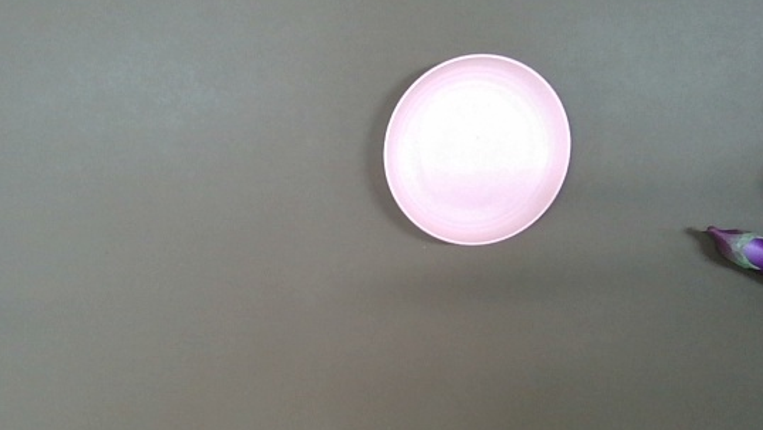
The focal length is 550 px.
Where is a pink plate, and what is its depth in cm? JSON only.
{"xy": [477, 141], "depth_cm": 59.6}
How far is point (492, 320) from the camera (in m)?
0.658
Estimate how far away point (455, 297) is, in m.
0.650
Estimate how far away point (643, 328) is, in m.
0.660
